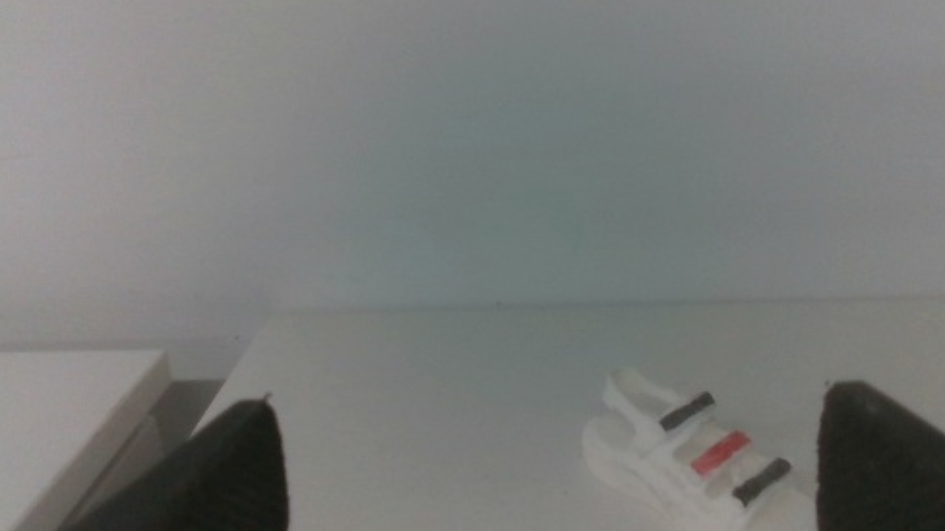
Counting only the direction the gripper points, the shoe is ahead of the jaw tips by 0.22 m.
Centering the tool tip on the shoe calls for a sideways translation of 0.08 m right.
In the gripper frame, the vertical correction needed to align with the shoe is 0.19 m down.
